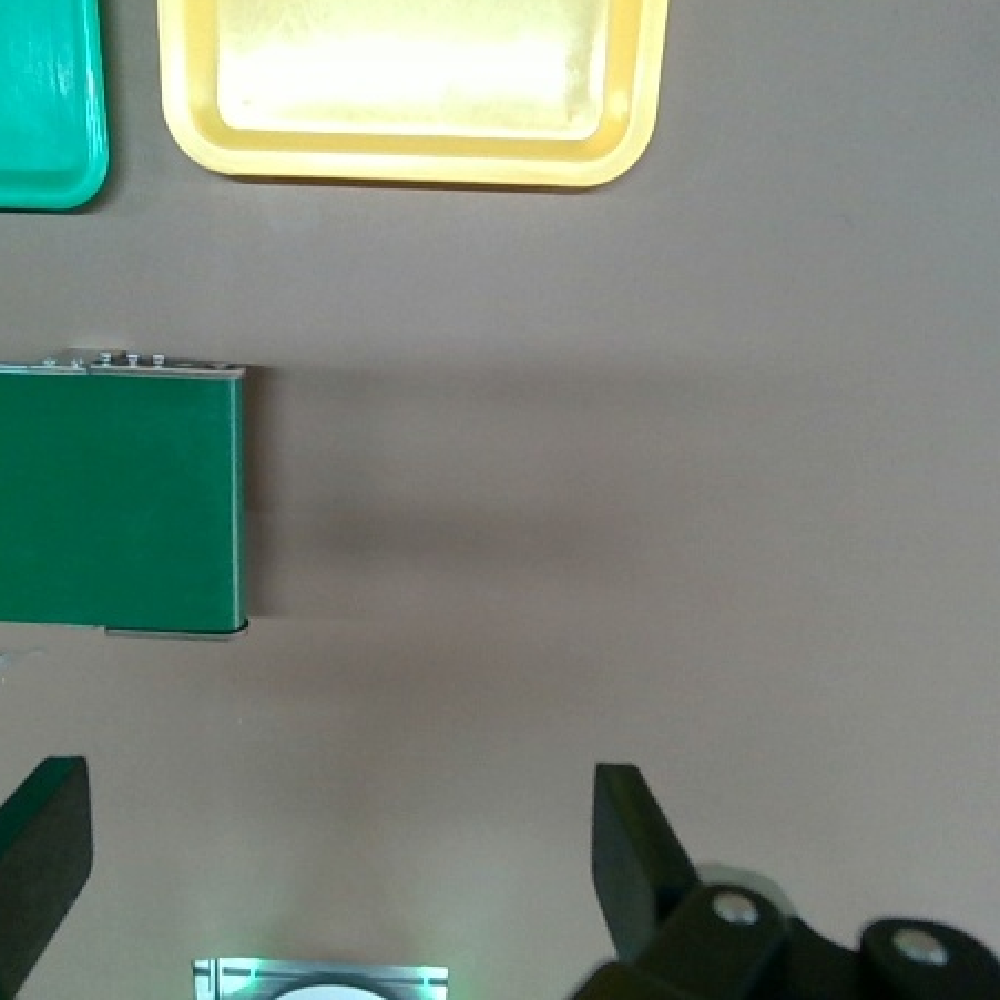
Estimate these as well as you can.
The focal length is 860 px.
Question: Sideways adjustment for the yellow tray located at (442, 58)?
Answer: Roughly 3.4 centimetres right for the yellow tray.

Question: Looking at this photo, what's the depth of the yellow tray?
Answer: Somewhere near 47.4 centimetres.

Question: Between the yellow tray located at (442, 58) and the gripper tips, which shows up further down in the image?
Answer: The gripper tips are further down in the image.

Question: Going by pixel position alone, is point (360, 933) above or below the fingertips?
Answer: Point (360, 933) appears below the fingertips in the image.

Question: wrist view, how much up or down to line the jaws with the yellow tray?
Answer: Nudge it 25.1 centimetres up.

